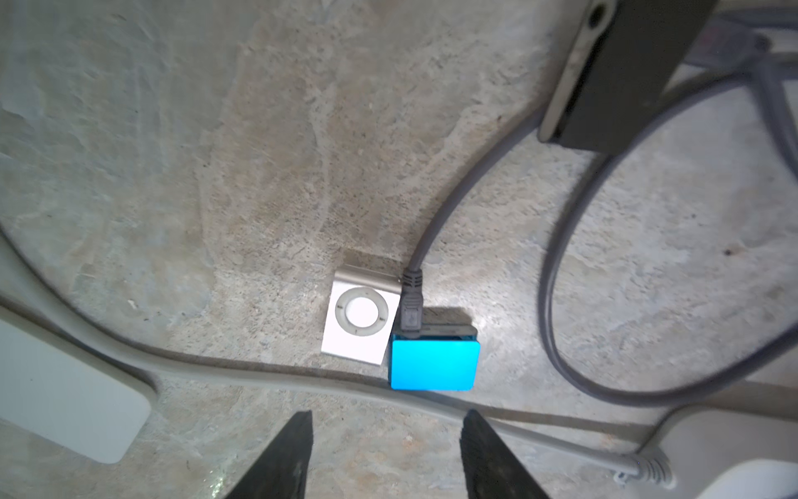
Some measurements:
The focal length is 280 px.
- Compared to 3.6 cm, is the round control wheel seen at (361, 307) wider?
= no
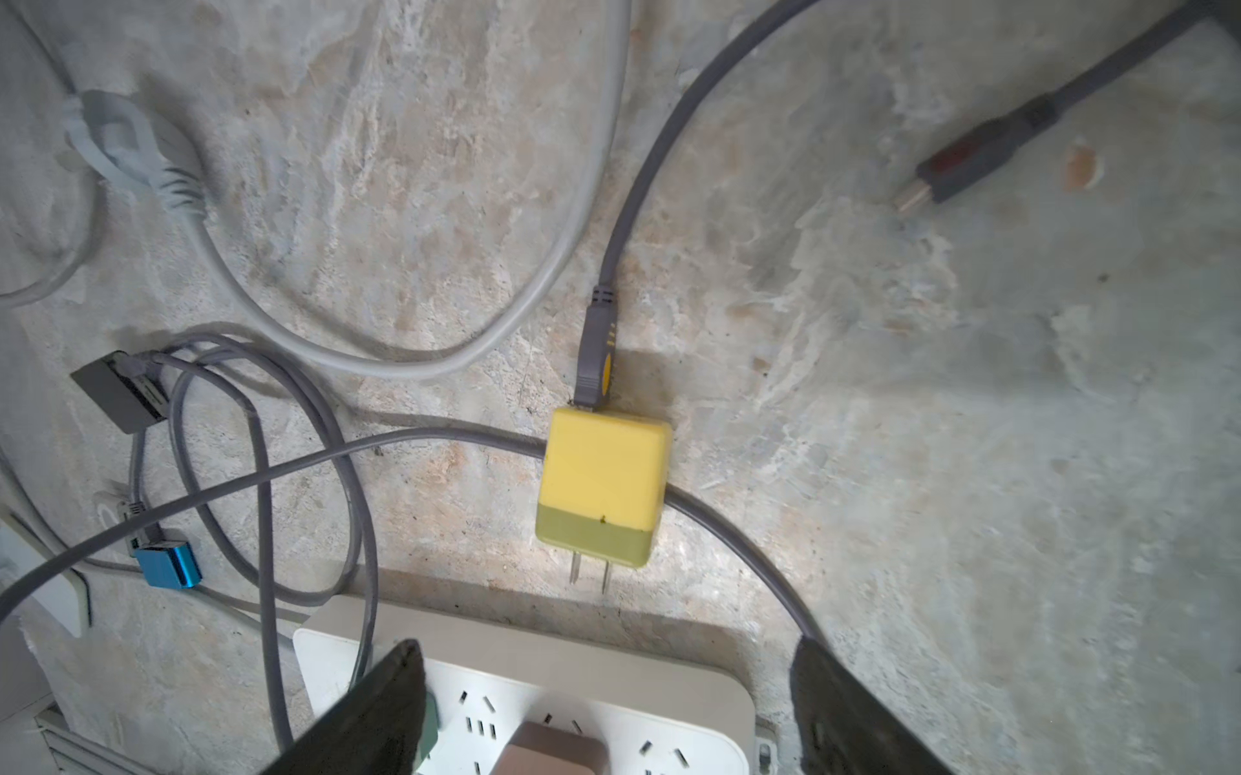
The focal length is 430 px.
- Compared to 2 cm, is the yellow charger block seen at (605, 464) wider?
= yes
